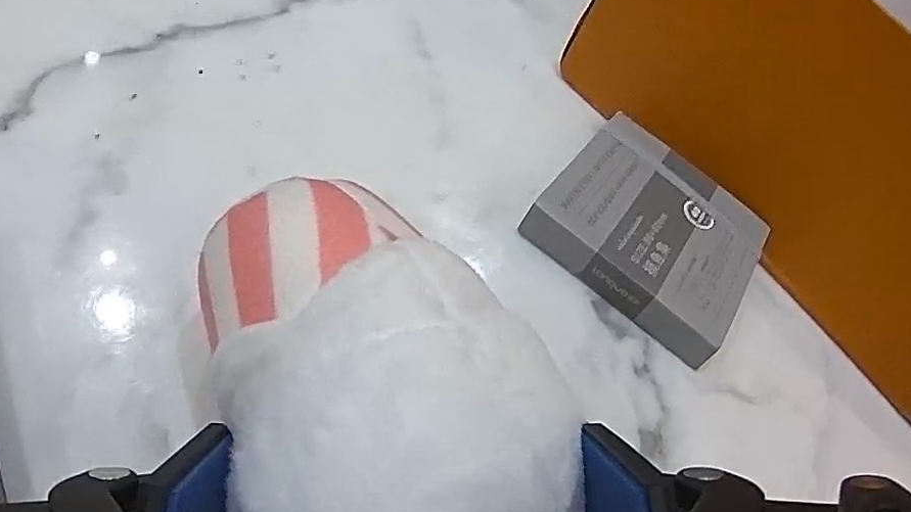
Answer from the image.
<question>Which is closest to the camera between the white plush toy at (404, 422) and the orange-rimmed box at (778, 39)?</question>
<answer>The white plush toy is closest.</answer>
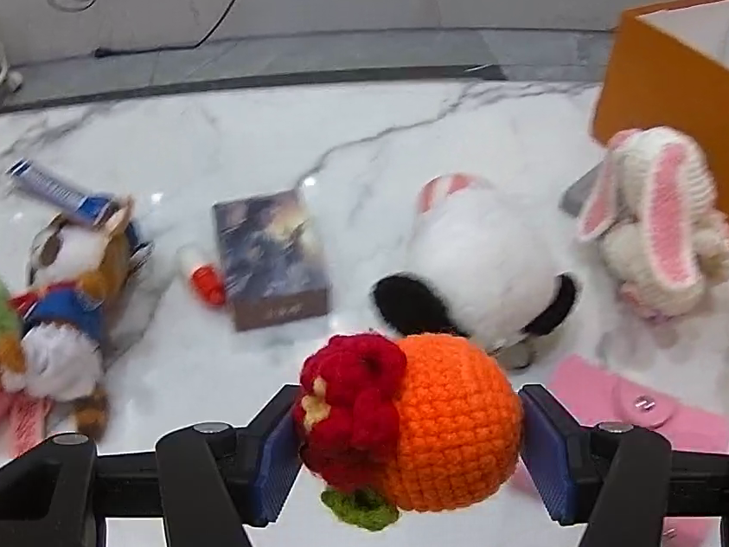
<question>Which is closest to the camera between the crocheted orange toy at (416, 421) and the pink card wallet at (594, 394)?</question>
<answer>The crocheted orange toy is closest.</answer>
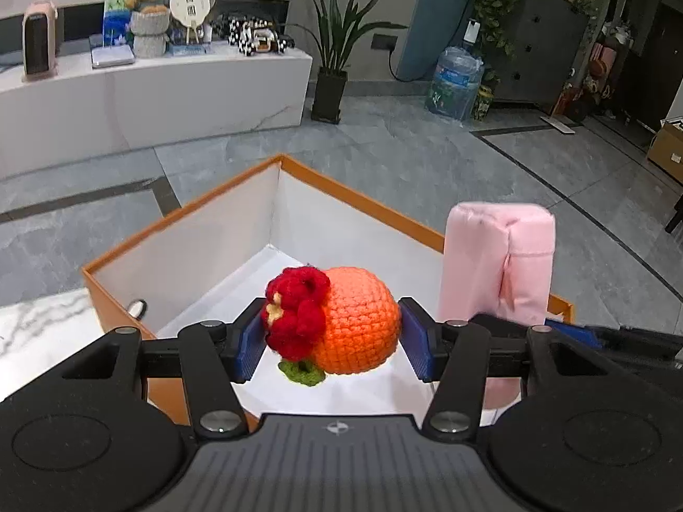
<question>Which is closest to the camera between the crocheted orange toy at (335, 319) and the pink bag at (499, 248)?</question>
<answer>The crocheted orange toy is closest.</answer>
